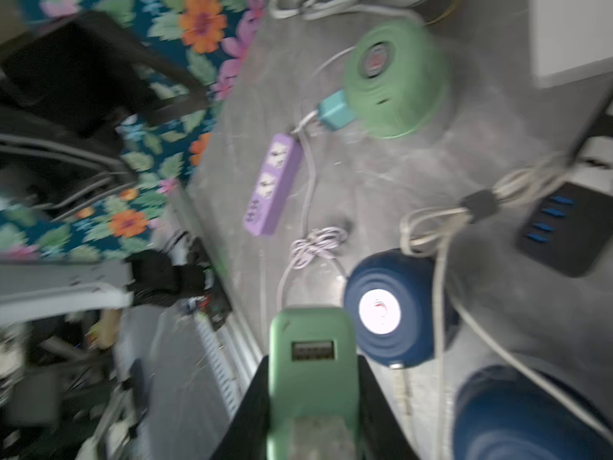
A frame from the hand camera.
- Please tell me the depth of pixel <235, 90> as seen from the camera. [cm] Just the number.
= 57.8
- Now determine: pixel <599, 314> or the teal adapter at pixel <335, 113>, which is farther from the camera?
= teal adapter at pixel <335, 113>
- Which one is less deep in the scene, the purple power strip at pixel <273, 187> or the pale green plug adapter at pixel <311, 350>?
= pale green plug adapter
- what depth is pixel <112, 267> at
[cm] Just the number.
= 41.4
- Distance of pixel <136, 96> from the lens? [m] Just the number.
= 0.167
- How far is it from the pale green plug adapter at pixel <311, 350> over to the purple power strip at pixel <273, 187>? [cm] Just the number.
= 35.3
